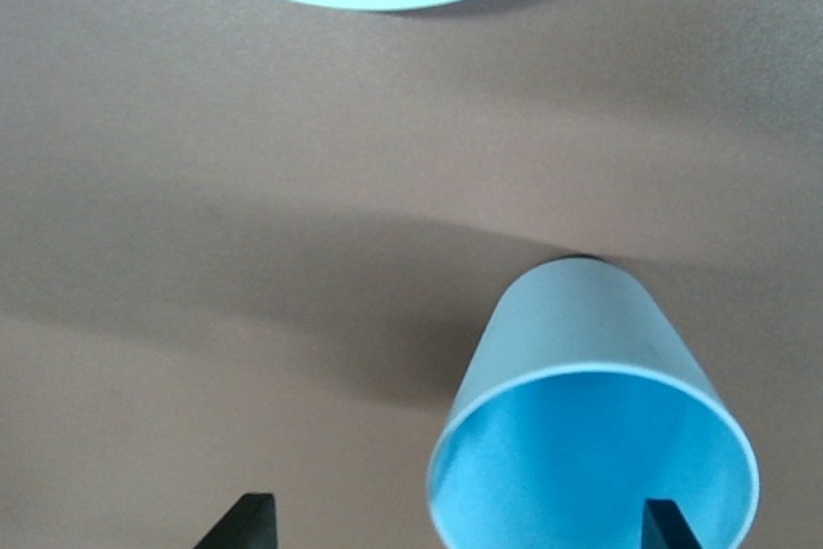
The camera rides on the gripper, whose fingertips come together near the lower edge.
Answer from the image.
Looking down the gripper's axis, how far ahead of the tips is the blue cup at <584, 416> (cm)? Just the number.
5.7
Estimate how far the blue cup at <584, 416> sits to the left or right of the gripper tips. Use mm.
right: 40
